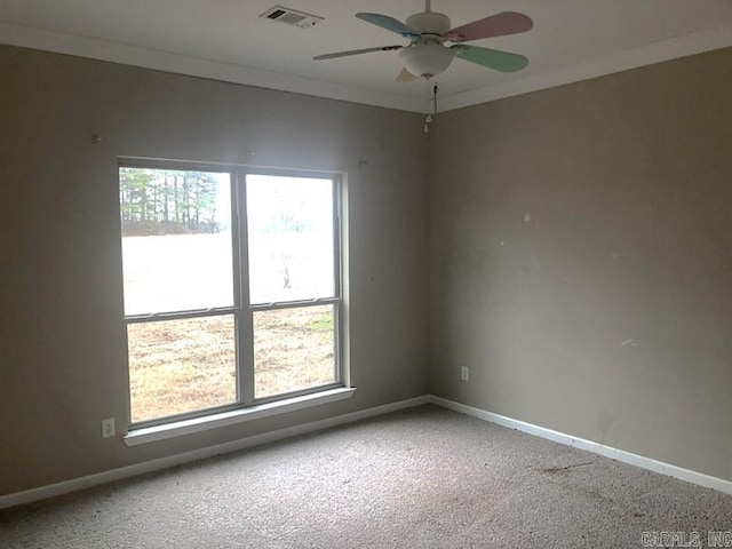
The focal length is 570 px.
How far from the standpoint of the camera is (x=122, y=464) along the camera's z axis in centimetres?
350

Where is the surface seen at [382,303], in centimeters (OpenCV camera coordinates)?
(14, 24, 469)

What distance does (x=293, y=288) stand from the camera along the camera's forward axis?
430 centimetres

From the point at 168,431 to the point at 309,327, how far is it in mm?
1269

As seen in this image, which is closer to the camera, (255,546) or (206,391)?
(255,546)

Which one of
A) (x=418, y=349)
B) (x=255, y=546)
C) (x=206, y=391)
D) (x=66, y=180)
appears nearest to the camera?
(x=255, y=546)

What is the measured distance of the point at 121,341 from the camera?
3.48 metres

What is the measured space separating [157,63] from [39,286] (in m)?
1.49

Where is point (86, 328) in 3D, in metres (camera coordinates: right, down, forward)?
(-1.64, 0.32, 3.35)

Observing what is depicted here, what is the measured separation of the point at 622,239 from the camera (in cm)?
363

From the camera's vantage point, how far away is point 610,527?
288 centimetres

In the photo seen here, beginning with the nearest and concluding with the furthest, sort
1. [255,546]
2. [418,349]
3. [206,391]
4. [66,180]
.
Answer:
[255,546], [66,180], [206,391], [418,349]

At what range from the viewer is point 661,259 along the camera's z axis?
3.45 m

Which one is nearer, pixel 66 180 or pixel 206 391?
pixel 66 180

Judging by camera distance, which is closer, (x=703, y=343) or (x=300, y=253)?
(x=703, y=343)

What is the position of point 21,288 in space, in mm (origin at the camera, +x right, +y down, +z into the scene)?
(-1897, 79, 3146)

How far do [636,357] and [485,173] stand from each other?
68.4 inches

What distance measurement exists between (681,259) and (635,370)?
0.75m

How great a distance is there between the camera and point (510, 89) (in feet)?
13.8

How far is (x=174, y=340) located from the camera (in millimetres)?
3752

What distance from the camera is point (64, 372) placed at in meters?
3.29

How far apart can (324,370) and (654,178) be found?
8.75ft

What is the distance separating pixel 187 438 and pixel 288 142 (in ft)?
7.01
